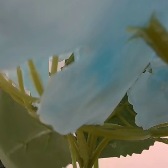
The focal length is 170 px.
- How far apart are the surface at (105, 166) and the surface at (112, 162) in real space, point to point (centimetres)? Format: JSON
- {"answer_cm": 2.5}
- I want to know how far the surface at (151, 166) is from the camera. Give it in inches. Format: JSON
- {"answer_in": 15.4}
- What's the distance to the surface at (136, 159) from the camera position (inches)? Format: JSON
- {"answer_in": 17.0}
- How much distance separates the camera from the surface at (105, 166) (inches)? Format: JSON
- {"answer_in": 19.1}
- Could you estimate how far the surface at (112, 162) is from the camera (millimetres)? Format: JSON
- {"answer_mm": 481}
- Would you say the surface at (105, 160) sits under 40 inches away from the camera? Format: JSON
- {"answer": true}
